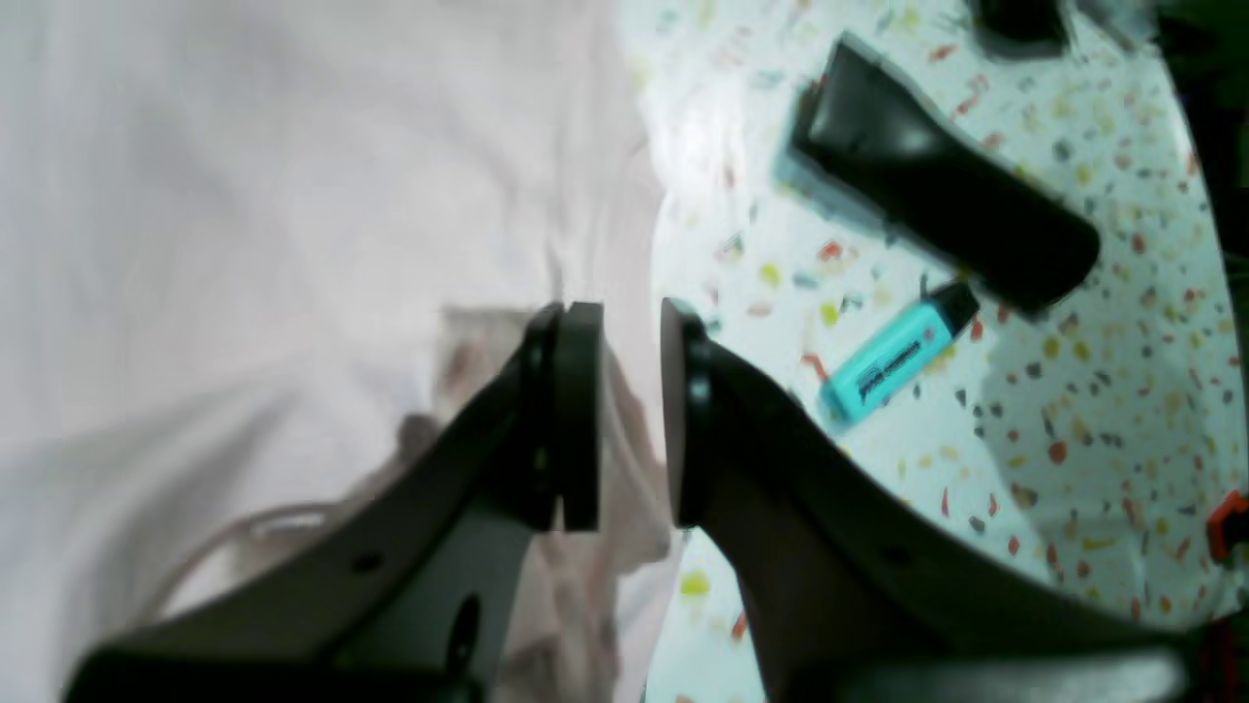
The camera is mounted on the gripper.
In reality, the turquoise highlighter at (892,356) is 0.03 m wide.
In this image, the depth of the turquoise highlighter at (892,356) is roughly 0.27 m.
